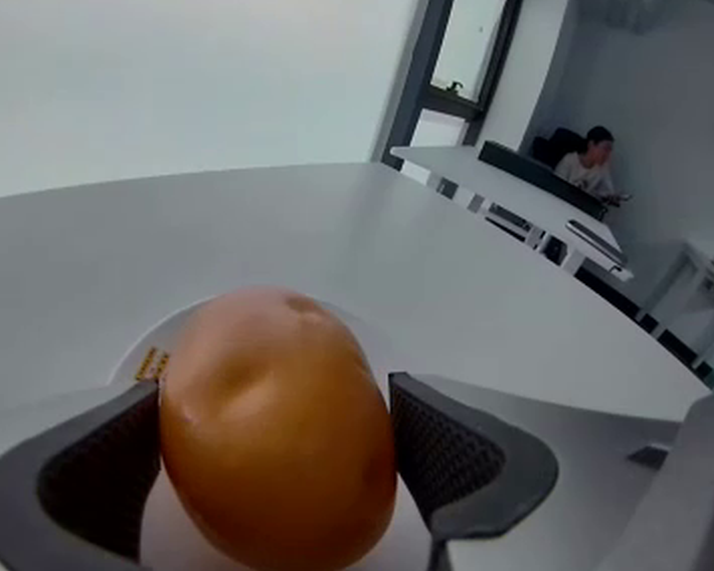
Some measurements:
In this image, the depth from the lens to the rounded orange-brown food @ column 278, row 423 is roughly 0.057 meters.
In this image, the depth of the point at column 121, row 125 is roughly 0.432 meters.
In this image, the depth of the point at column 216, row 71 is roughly 0.514 meters.
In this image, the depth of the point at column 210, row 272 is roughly 0.203 meters.
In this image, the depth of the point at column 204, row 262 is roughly 0.207 meters.
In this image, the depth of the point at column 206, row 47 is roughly 0.460 meters.
